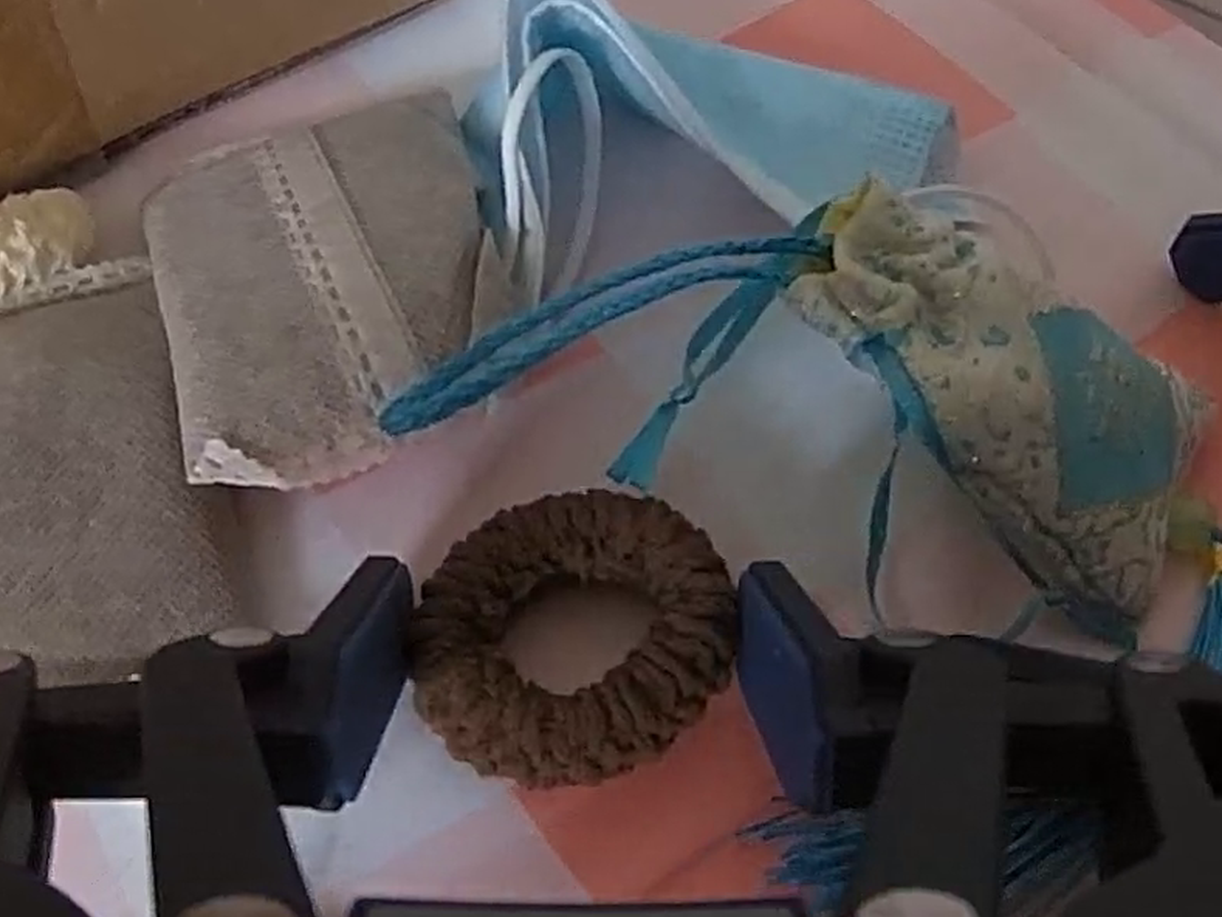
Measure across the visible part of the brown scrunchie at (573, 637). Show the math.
True size ≈ 3.7 cm
Opposite edges: (563, 494), (584, 783)
Size in the image = √((584 - 563)² + (783 - 494)²) = 290 px
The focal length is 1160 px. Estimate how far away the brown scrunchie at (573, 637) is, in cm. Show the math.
Depth = focal length × true size / size in the image = 1160 × 3.7 / 290 = 14.8 cm
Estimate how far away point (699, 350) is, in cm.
18.4
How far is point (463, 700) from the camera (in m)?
0.14
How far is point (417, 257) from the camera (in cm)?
17.7
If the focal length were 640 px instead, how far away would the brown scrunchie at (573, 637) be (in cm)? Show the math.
Depth = focal length × true size / size in the image = 640 × 3.7 / 290 = 8.2 cm
